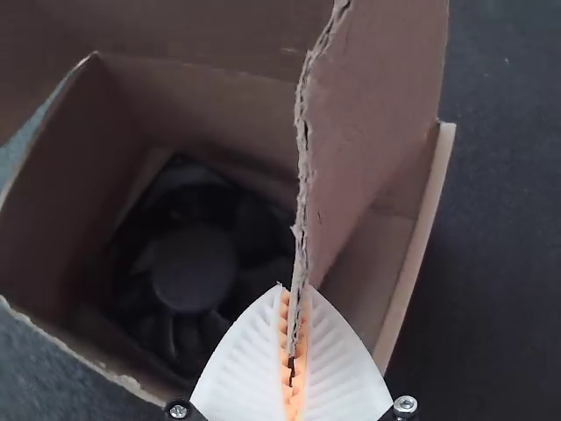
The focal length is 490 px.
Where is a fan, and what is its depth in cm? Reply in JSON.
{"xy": [194, 273], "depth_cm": 23.7}
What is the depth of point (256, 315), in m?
0.13
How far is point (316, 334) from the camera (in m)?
0.12
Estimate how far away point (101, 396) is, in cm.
22.8
